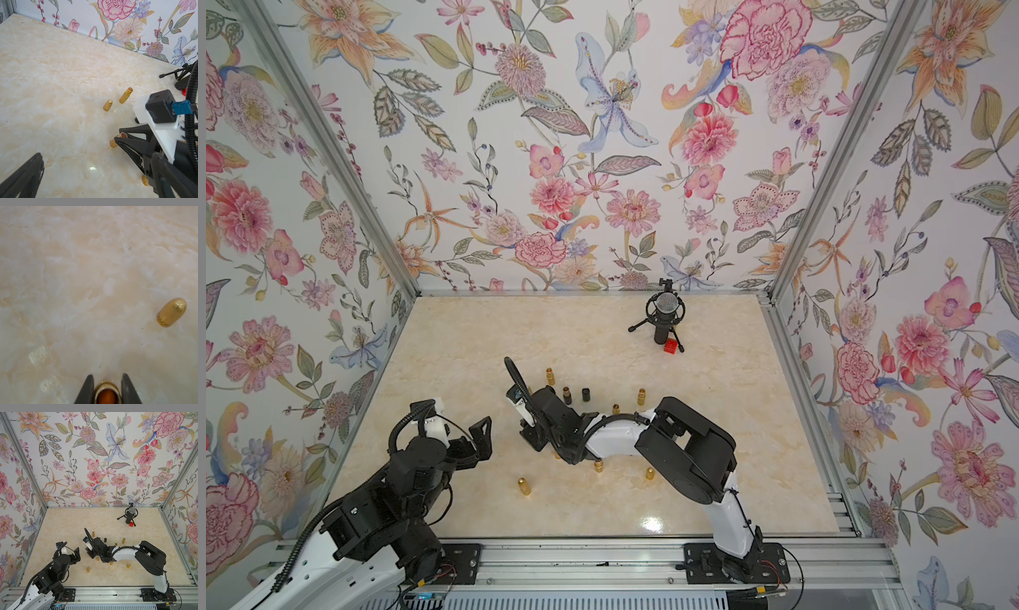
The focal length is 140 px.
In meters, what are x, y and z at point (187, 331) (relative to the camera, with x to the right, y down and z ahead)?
(0.099, 0.027, 0.148)

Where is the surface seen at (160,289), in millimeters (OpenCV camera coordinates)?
(78, -19, 172)

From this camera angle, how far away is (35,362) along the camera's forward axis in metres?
0.141

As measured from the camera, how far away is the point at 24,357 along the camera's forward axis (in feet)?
0.471

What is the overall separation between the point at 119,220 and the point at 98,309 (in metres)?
0.155

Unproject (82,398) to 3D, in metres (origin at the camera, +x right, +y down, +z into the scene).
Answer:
(-0.008, 0.047, 0.075)

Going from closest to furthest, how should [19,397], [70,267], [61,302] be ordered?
[19,397] < [61,302] < [70,267]

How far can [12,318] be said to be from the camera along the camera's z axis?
0.162 metres

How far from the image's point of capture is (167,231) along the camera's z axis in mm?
215

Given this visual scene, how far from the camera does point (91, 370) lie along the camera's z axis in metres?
0.135

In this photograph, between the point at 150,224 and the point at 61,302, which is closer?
the point at 61,302

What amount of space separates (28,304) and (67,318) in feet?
0.167

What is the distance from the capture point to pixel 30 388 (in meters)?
0.132

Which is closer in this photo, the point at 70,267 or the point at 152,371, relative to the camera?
the point at 152,371

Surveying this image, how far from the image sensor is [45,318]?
16.1 cm

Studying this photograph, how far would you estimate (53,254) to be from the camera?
7.91 inches

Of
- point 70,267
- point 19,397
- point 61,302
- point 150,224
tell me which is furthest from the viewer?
point 150,224

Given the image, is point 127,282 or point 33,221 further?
point 33,221

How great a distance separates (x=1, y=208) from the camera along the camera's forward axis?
24.9 cm

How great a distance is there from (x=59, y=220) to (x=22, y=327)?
6.70 inches

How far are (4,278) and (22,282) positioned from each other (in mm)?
25

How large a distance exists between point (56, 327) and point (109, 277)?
0.287ft

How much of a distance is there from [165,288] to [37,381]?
0.566 feet
